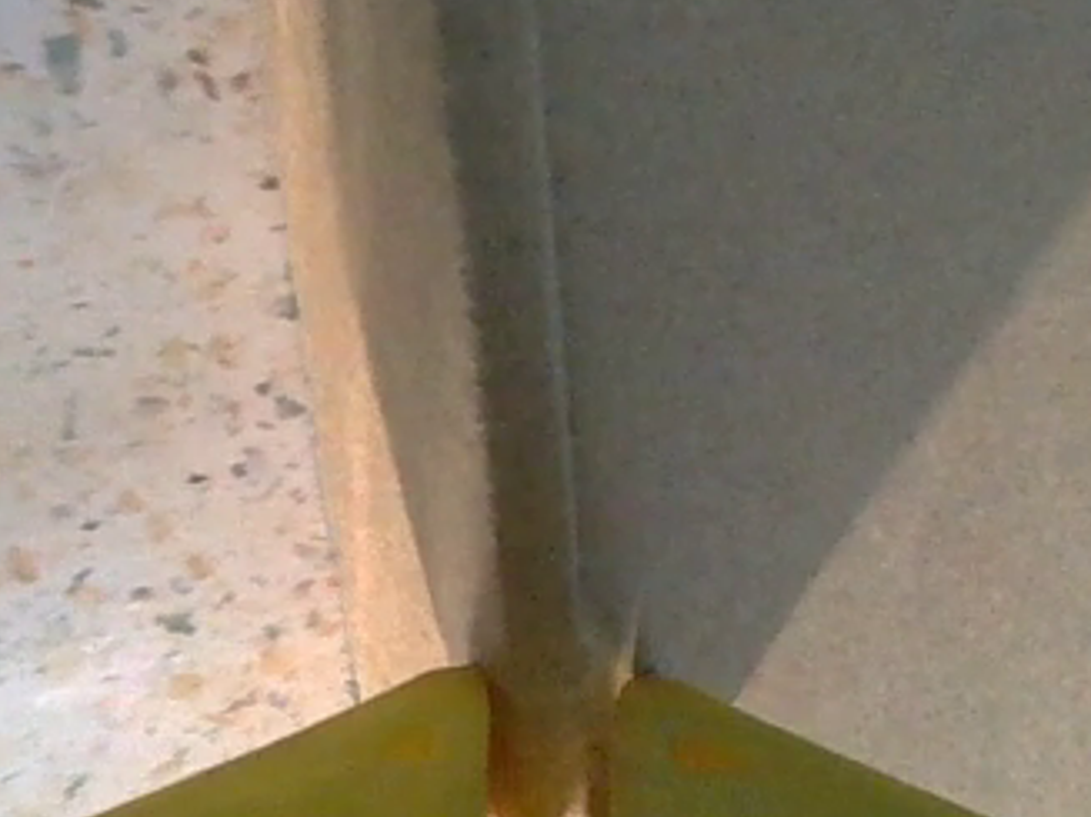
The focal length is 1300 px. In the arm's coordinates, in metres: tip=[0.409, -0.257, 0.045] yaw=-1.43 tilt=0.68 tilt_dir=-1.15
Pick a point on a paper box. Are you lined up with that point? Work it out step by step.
Paper box: pixel (1029, 281)
Spot straight below the gripper: (366, 605)
Gap right in the picture ≈ 0.042 m
Gap up in the picture ≈ 0.030 m
Picture right, in the arm's axes = (cos(yaw), sin(yaw)) = (cos(-1.43), sin(-1.43)) = (0.140, -0.990)
Picture up, in the arm's axes = (-sin(yaw), cos(yaw)) = (0.990, 0.140)
Move = gap right × picture right + gap up × picture up = 0.042 × (0.140, -0.990) + 0.030 × (0.990, 0.140) = (0.036, -0.037) m
Target = tip + move = (0.409, -0.257) + (0.036, -0.037) = (0.445, -0.294) m
Distance to move = √(0.036² + (-0.037)²) = 0.052 m
Lined up (within 0.02 m)? 0.052 ≥ 0.02, so no
